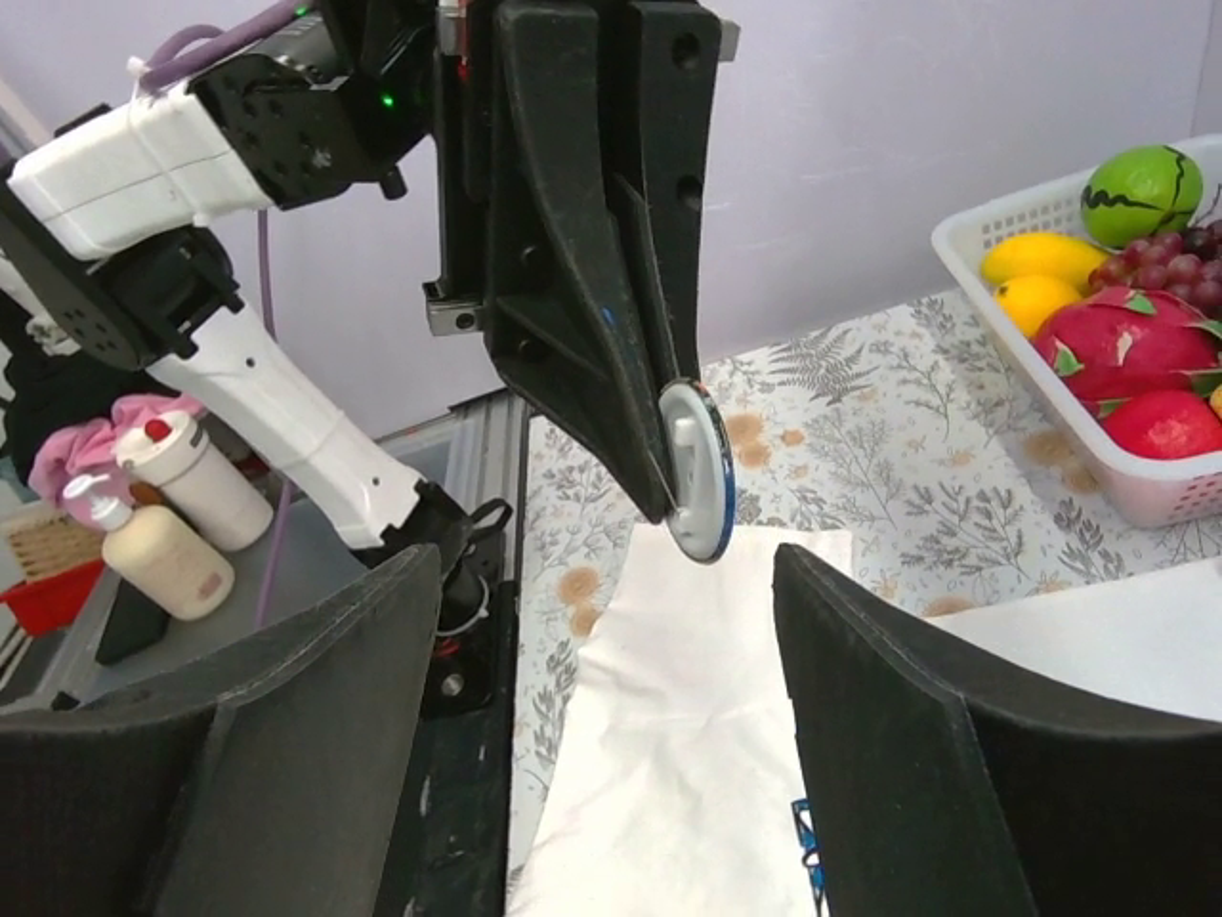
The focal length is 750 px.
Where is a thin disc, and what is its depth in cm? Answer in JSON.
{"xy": [701, 459], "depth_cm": 16.7}
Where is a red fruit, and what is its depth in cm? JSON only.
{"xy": [1117, 344], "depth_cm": 50.9}
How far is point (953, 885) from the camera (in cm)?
7.3
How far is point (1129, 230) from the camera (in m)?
0.603
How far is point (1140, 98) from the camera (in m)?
0.712
